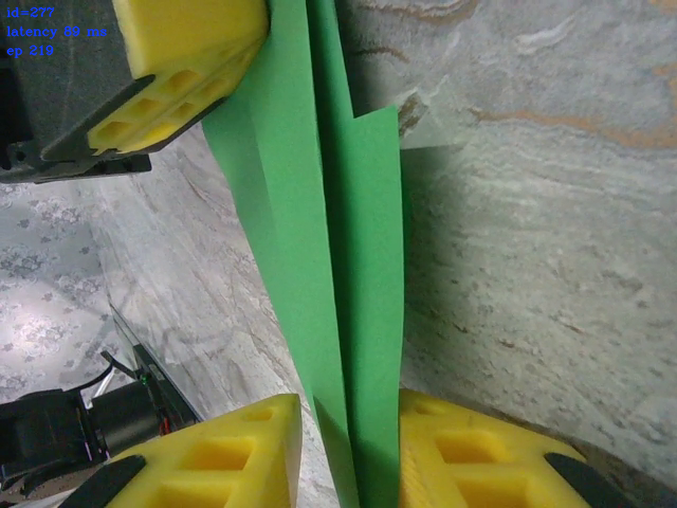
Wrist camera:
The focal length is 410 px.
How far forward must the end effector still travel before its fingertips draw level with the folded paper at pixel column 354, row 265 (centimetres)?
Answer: about 1.0 cm
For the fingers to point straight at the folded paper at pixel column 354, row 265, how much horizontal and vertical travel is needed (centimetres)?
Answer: 0.2 cm right / 3.2 cm up
